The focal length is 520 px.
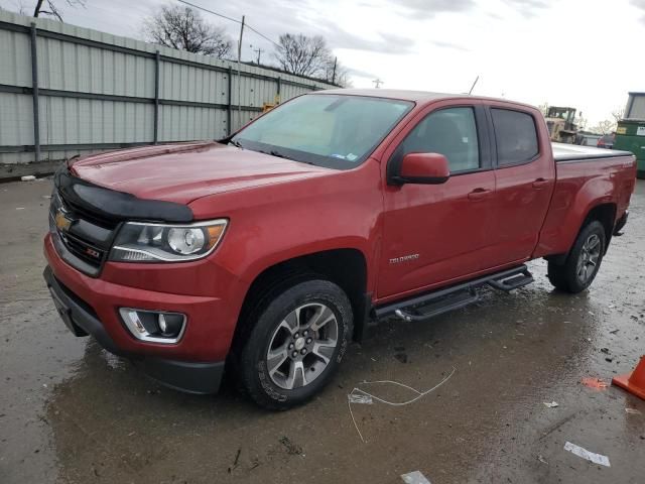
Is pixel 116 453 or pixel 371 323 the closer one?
pixel 116 453

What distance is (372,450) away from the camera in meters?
2.73

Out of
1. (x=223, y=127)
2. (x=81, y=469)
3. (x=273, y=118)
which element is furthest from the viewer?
(x=223, y=127)

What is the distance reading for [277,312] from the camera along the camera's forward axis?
2.71 meters

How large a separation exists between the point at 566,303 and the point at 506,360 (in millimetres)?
1739

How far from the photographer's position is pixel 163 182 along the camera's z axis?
2605 millimetres

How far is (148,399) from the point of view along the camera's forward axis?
300 cm

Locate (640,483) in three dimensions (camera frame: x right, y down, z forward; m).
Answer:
(1.63, 1.24, 2.66)

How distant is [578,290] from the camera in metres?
5.41

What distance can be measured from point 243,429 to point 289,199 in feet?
4.16

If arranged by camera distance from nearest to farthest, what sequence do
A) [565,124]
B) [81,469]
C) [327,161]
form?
[81,469]
[327,161]
[565,124]

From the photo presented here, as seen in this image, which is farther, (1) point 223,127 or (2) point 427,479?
(1) point 223,127

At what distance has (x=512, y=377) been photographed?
3643 mm

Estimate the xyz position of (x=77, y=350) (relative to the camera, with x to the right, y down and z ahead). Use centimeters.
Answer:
(-164, 72, 346)

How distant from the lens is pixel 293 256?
105 inches

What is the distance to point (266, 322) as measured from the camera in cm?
268

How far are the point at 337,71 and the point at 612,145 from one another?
172 ft

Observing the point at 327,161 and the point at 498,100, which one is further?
the point at 498,100

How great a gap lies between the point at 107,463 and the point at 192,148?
2087 mm

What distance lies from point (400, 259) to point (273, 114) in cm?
174

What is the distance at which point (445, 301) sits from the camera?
3746 millimetres

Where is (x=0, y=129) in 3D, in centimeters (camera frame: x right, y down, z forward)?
(-568, -198, 915)

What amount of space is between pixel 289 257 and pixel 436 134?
1.56 metres
